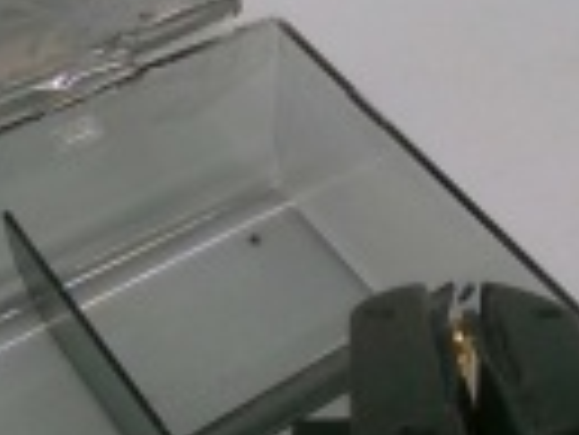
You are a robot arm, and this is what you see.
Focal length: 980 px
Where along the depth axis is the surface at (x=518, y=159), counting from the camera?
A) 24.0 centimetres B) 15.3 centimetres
A

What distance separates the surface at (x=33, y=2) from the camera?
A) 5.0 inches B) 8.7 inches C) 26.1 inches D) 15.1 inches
B

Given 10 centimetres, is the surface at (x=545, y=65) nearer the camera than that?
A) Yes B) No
B

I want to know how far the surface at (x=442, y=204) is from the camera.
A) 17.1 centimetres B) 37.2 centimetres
A

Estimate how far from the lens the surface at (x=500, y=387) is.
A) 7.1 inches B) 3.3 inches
B

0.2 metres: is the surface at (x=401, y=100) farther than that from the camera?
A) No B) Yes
B

